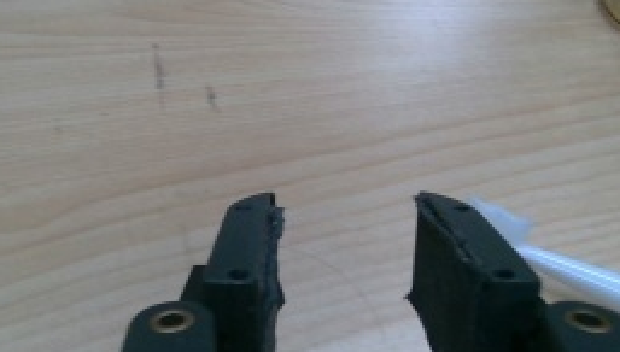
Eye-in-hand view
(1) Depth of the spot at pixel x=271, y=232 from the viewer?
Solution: It's roughly 94 millimeters from the lens.
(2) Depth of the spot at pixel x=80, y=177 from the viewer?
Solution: It's roughly 196 millimeters from the lens.
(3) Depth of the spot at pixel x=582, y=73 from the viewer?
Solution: It's roughly 262 millimeters from the lens.
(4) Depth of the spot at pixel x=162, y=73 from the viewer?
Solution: It's roughly 234 millimeters from the lens.
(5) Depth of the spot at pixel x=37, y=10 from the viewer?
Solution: It's roughly 251 millimeters from the lens.
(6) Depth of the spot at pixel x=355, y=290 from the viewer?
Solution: It's roughly 179 millimeters from the lens.
